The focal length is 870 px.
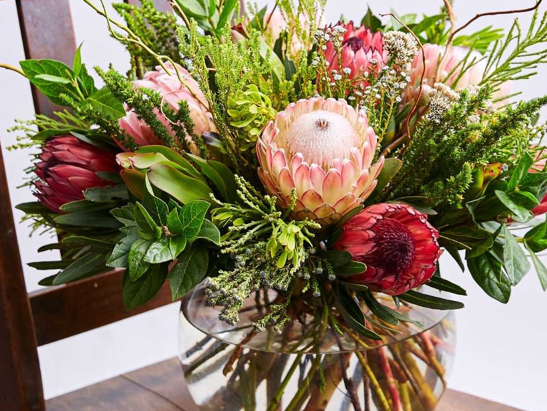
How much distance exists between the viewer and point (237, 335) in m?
0.75

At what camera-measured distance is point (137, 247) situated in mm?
590

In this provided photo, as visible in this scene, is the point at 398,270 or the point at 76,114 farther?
the point at 76,114

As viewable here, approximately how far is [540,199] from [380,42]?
0.17 metres

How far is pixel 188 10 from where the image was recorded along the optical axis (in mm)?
737

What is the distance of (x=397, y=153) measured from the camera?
0.66 meters

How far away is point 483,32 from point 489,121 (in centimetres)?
17

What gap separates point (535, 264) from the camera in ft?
2.17

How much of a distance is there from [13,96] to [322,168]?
0.65 meters

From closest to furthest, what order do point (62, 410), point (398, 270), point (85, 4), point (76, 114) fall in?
point (398, 270)
point (76, 114)
point (62, 410)
point (85, 4)

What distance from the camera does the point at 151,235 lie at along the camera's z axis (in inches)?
23.4

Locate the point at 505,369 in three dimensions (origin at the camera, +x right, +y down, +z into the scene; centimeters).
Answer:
(21, 15, 78)

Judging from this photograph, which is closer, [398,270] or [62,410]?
[398,270]

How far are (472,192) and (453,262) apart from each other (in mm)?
279

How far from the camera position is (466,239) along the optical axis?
0.65 metres

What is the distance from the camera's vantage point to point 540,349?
742 mm

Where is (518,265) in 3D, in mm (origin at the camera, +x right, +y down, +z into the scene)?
(178, 44, 621)

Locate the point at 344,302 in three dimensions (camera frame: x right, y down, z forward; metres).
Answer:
(0.05, 0.07, 0.64)

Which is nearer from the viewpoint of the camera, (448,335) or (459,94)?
(459,94)

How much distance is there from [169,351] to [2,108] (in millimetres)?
696

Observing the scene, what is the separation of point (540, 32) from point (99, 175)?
346mm

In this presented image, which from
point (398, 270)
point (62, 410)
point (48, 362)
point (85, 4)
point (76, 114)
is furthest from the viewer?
point (48, 362)

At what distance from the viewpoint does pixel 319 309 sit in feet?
2.23
